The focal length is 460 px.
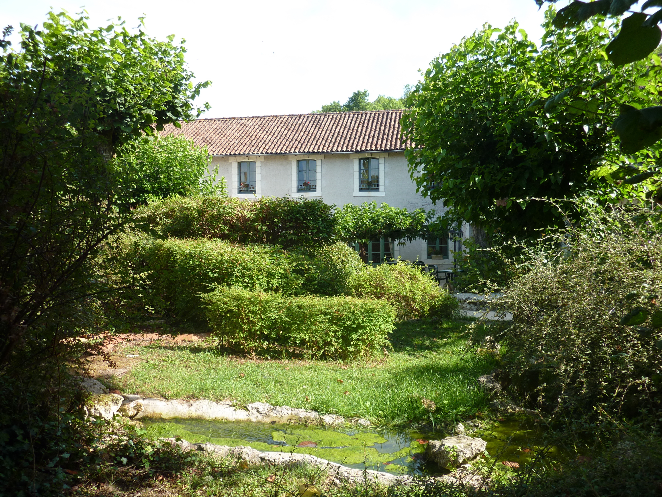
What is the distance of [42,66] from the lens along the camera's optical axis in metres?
2.85

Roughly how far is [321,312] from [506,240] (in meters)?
3.30

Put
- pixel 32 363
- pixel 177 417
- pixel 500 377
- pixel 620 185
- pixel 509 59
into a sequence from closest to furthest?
1. pixel 620 185
2. pixel 32 363
3. pixel 177 417
4. pixel 500 377
5. pixel 509 59

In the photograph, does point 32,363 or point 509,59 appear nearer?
point 32,363

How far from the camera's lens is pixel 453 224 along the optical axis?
823 inches

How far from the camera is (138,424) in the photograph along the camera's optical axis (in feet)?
13.1

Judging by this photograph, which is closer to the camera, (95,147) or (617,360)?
(95,147)

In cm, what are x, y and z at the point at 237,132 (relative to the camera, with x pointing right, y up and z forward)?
(-488, 609, 2391)

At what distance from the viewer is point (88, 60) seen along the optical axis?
571 cm

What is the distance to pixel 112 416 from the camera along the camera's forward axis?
394 centimetres

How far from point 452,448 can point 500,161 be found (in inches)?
187

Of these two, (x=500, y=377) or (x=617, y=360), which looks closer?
(x=617, y=360)

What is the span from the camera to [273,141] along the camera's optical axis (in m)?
22.5

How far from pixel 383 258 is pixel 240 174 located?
8.24 meters

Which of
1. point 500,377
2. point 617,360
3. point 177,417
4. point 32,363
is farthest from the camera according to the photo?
point 500,377

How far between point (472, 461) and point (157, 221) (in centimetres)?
913

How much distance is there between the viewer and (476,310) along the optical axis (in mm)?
11312

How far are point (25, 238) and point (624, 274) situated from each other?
174 inches

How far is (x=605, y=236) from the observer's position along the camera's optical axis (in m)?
4.58

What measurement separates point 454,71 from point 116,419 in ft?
22.6

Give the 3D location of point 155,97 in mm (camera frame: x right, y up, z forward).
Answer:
(-3313, 2837, 8594)

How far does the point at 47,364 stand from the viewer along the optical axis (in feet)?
9.59

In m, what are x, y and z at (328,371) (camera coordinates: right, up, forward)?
(-0.04, -1.69, 6.25)
